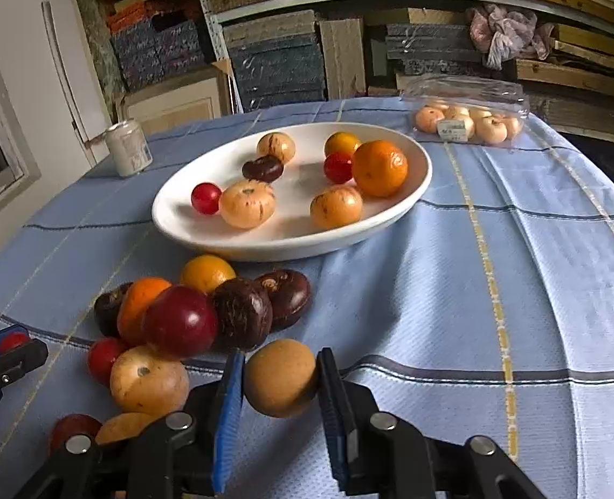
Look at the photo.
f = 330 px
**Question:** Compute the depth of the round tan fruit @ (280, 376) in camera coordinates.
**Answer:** Roughly 104 mm.

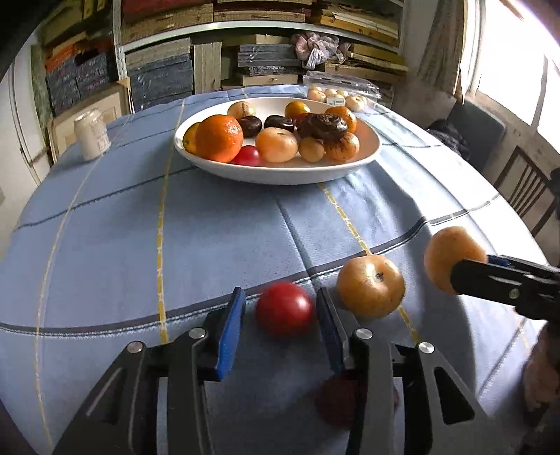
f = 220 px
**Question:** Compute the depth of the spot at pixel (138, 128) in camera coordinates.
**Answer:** Roughly 334 mm.

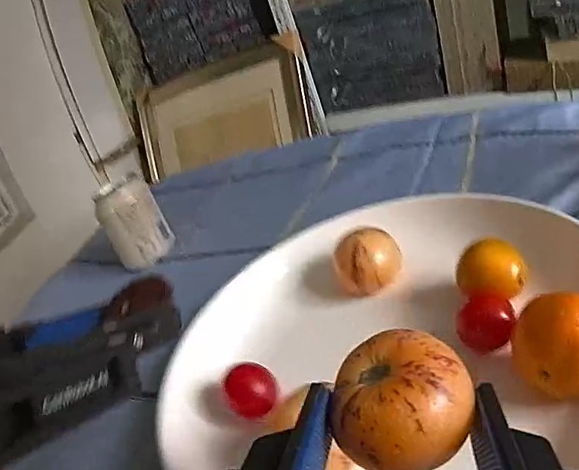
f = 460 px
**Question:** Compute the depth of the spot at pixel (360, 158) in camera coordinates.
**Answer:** Roughly 505 mm.

